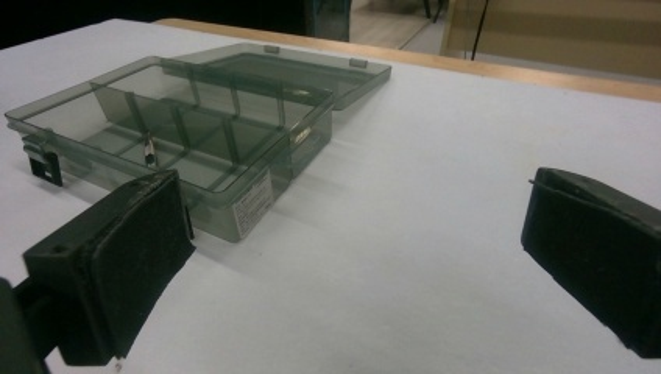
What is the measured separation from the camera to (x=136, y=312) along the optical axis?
66 millimetres

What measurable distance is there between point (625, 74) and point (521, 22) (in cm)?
39.6

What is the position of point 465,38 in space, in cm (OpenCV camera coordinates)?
(56.8, -62.3, 141.3)

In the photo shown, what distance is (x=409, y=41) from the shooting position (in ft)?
8.643

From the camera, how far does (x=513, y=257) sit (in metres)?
0.184

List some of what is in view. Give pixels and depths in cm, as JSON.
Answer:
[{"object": "box", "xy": [187, 133], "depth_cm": 25.8}]

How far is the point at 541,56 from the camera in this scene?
1.289 meters

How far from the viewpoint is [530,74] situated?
420 millimetres

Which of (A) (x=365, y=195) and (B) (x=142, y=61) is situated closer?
(A) (x=365, y=195)

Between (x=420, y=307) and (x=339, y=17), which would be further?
(x=339, y=17)

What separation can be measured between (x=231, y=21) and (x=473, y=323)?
4.308 feet

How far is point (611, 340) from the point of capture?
0.489 feet

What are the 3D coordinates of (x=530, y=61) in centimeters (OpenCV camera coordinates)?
(78.6, -49.0, 131.7)

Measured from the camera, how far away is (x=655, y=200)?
213 mm

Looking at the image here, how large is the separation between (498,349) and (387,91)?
0.263 meters

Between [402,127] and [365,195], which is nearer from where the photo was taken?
[365,195]

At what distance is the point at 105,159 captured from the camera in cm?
20.0

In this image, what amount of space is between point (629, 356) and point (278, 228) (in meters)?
0.177
